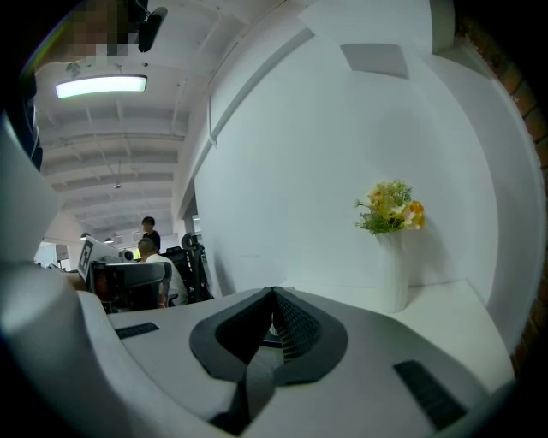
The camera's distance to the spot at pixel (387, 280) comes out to 33.4 centimetres.
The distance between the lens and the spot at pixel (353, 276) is 43.2 centimetres.
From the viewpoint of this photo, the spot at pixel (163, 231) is 466.2 centimetres away.
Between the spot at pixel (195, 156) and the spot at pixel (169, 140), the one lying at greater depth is the spot at pixel (169, 140).
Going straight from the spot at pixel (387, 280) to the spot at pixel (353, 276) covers 12.8 centimetres.
